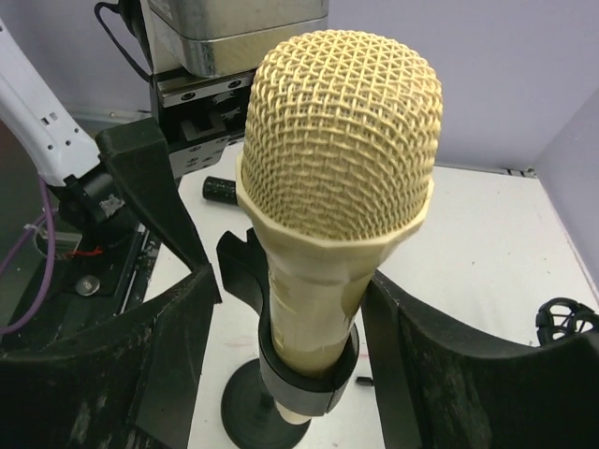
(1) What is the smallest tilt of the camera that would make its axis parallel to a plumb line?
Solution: ~37°.
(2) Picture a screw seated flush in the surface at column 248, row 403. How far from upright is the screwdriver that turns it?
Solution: ~7°.
